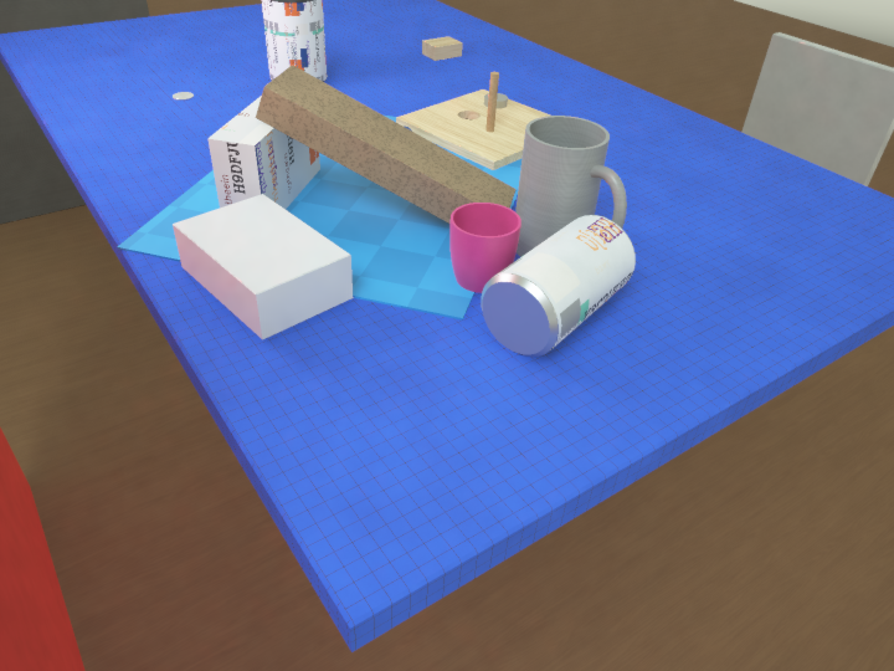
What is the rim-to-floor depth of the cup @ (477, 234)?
5 cm

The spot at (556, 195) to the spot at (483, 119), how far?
30 cm

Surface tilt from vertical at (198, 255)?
1°

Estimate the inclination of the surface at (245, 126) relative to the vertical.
90°

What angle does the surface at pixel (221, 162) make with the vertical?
0°

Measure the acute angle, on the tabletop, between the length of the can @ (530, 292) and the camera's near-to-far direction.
37°

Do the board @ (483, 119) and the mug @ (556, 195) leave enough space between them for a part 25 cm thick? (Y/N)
N

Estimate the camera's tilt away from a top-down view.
51°

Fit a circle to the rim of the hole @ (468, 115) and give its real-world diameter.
3 cm

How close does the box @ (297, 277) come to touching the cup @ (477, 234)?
8 cm

